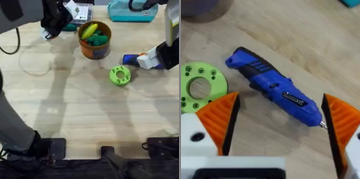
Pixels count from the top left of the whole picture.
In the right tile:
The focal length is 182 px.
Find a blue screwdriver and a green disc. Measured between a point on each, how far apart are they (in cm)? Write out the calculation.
Blue screwdriver: at (277, 92), depth: about 31.0 cm
Green disc: at (198, 86), depth: about 31.7 cm
Gap across the image: about 13.8 cm
Depth gap = 31.7 - 31.0 = 0.7 cm
Distance = sqrt(gap across the image^2 + depth gap^2) = sqrt(13.8^2 + 0.7^2) = 13.8 cm
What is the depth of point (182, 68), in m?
0.296
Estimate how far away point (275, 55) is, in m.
0.361
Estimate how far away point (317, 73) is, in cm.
38.5
